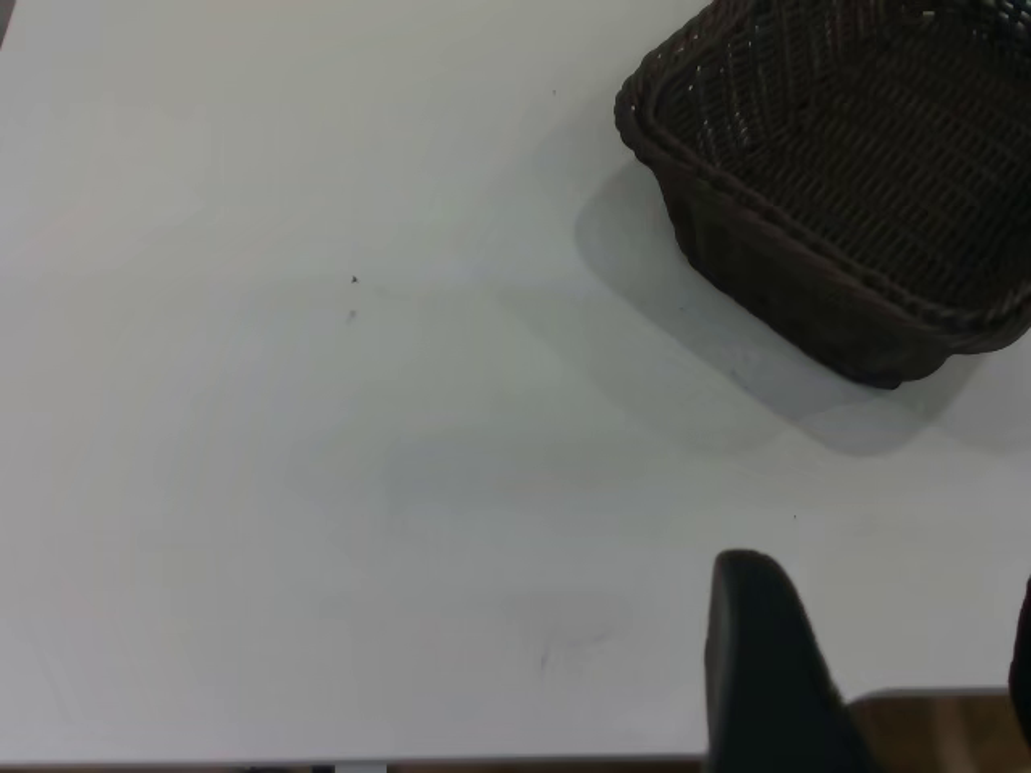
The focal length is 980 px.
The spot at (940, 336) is 0.102 m above the table.
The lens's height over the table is 0.421 m.
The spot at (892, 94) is 0.018 m above the table.
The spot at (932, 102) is 0.018 m above the table.
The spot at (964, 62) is 0.025 m above the table.
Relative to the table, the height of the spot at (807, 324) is 0.030 m.
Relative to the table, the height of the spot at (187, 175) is 0.000 m.
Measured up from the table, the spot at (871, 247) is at 0.017 m.
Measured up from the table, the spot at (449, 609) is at 0.000 m.
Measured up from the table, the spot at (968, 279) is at 0.018 m.
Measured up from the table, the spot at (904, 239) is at 0.017 m.
